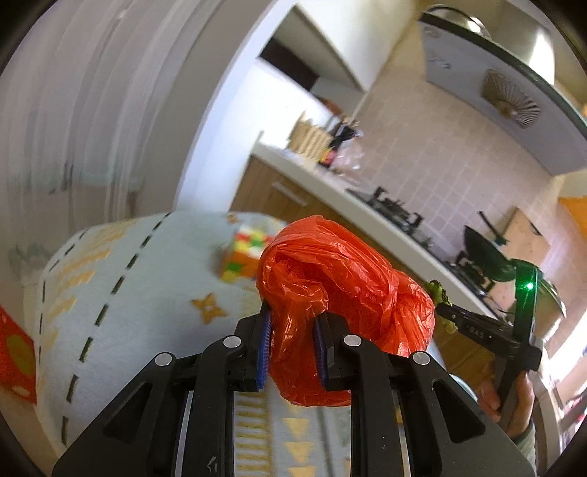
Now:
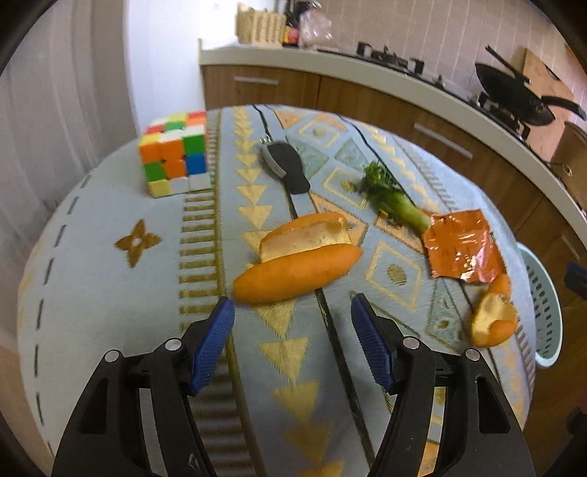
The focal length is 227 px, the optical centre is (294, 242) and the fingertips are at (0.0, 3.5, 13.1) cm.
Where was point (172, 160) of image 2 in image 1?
[249, 267]
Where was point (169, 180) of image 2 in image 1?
[240, 276]
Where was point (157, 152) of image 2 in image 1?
[244, 259]
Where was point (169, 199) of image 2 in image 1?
[233, 287]
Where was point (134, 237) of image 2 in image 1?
[207, 304]
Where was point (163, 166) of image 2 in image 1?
[242, 267]
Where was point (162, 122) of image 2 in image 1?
[246, 233]
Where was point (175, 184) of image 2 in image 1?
[241, 280]
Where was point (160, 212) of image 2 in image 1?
[227, 294]
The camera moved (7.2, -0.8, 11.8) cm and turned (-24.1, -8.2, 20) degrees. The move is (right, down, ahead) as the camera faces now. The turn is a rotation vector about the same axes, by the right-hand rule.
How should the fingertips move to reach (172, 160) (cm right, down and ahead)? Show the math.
Match in image 1: (249, 267)
Lens distortion: too large to triangulate
Depth ≈ 14.9 cm
Right of the camera ≈ -9.5 cm
Down from the camera ≈ -6.4 cm
From the fingertips = (right, down, depth) - fingertips = (-9.5, -6.4, 14.9) - (0.0, 3.5, 13.1) = (-9.5, -9.9, 1.8) cm
Between the fingers? no
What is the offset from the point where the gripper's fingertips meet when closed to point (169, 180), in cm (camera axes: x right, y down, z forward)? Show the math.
Match in image 1: (240, 276)
Lens distortion: too large to triangulate
Depth ≈ 16.2 cm
Right of the camera ≈ -10.3 cm
Down from the camera ≈ -5.2 cm
From the fingertips = (right, down, depth) - fingertips = (-10.3, -5.2, 16.2) - (0.0, 3.5, 13.1) = (-10.3, -8.7, 3.1) cm
Between the fingers? no
